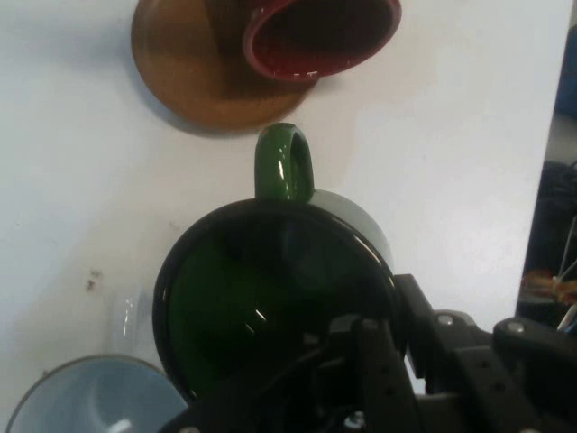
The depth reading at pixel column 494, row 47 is 16.6 inches.
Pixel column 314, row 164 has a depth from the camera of 16.2 inches.
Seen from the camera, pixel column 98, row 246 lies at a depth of 15.9 inches.
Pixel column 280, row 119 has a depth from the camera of 16.1 inches.
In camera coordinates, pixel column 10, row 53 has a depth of 16.8 inches.
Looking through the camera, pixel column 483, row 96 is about 16.4 inches away.
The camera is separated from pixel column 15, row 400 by 15.5 inches.
